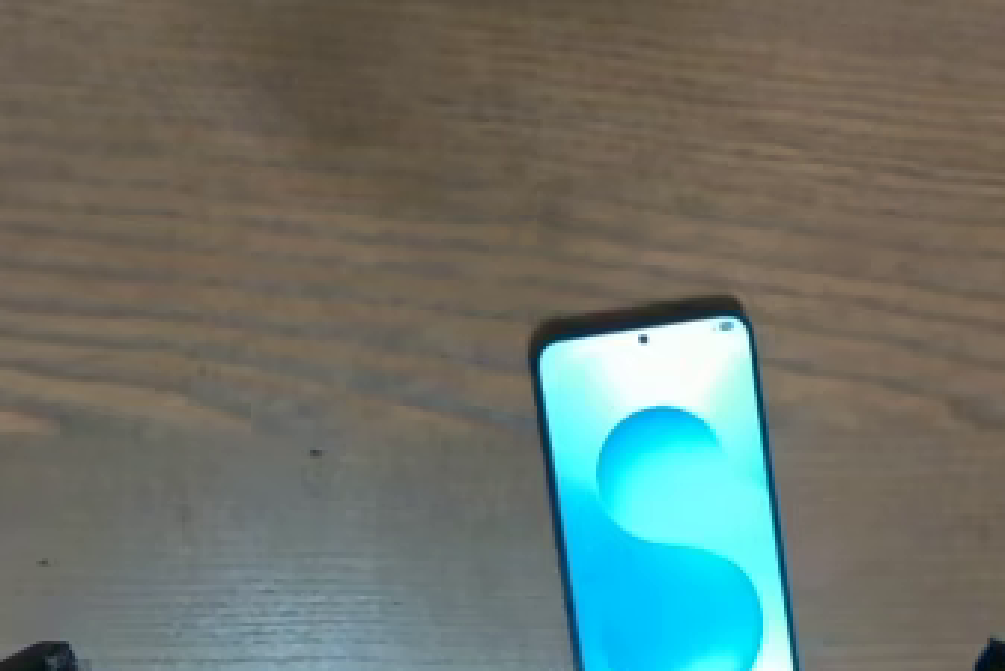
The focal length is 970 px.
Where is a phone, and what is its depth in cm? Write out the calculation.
Position in the image: (666, 520)
Opposite edges: (562, 565), (780, 533)
Apparent size = sqrt((780 - 562)**2 + (565 - 533)**2) = 220 px
True size ~ 7.4 cm
Distance from the camera = focal length * true size / apparent size = 970 * 7.4 / 220 = 32.6 cm
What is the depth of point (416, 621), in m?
0.317
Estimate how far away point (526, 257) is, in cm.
32.2
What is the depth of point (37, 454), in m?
0.299
